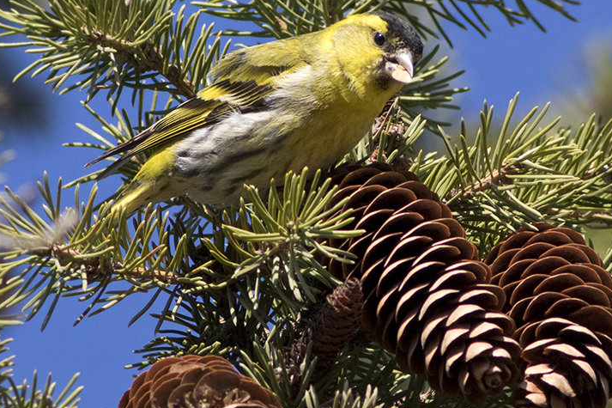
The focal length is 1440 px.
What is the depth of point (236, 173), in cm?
48.8
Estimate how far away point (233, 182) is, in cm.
48.6
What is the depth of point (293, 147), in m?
0.497
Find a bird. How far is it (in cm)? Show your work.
Position in the image: (270, 113)
Edge pixels: (109, 210), (418, 36)
Size in the image = √((418 - 109)² + (210 - 36)²) = 355 px
Actual size ≈ 12.3 cm
Distance = focal length × actual size / size in the image = 1440 × 12.3 / 355 = 49.9 cm
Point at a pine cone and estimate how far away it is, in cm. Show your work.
Position in the image: (426, 284)
Edge pixels: (358, 169), (487, 394)
Size in the image = √((487 - 358)² + (394 - 169)²) = 259 px
Actual size ≈ 6.9 cm
Distance = focal length × actual size / size in the image = 1440 × 6.9 / 259 = 38.4 cm
